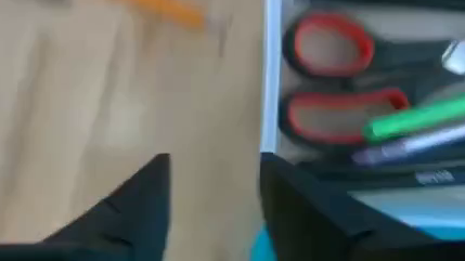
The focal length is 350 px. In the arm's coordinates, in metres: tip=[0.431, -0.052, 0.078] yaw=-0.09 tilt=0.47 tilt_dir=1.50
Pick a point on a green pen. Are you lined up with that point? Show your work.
Green pen: pixel (451, 108)
Where the gripper would land: (211, 165)
Error right in the picture ≈ 0.124 m
Error up in the picture ≈ 0.031 m
Picture right, in the arm's axes = (cos(yaw), sin(yaw)) = (cos(-0.09), sin(-0.09)) = (0.996, -0.090)
Picture up, in the arm's axes = (-sin(yaw), cos(yaw)) = (0.090, 0.996)
Move = error right * picture right + error up * picture up = 0.124 * (0.996, -0.090) + 0.031 * (0.090, 0.996) = (0.126, 0.020) m
Target = tip + move = (0.431, -0.052) + (0.126, 0.020) = (0.557, -0.032) m
Length of the move = sqrt(0.126^2 + 0.020^2) = 0.128 m
Lined up (within 0.02 m)? 0.128 >= 0.02, so no
